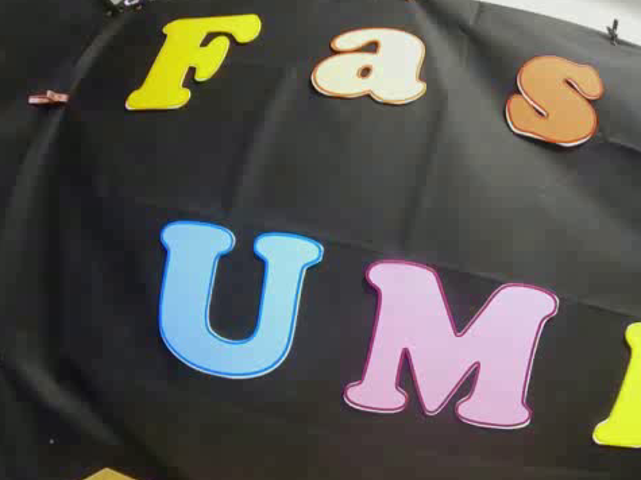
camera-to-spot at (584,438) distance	0.679 m
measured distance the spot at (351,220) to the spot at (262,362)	0.354 m
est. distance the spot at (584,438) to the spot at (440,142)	0.766 m
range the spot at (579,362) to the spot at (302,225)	0.626 m
